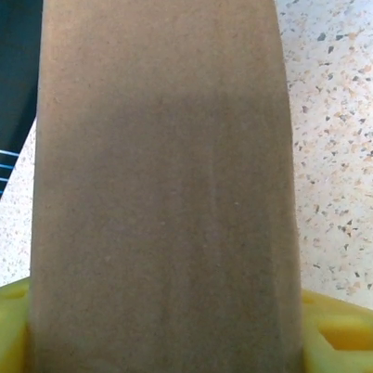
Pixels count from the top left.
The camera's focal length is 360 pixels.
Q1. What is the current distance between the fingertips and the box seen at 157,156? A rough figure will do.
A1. 0.04 metres

